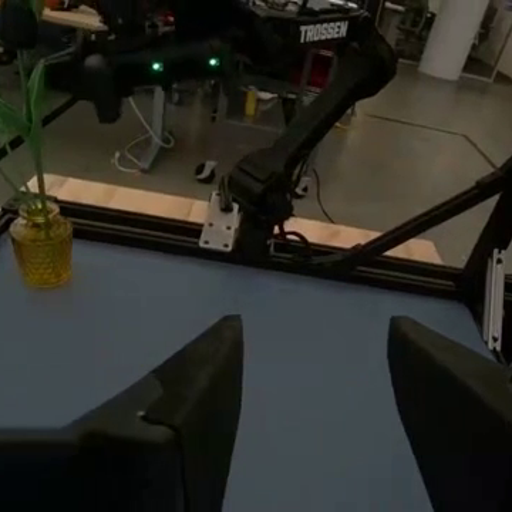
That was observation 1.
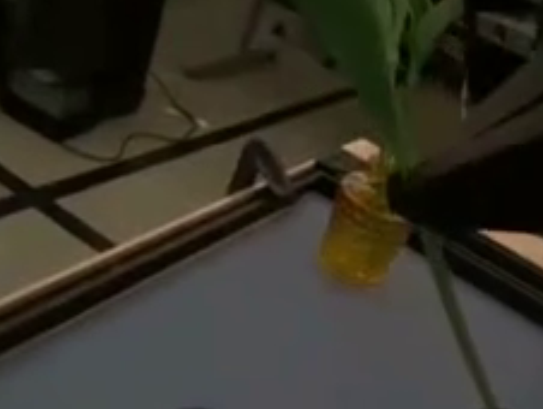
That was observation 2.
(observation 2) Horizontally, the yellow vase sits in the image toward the right.
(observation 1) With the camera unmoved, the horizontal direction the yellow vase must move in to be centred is right.
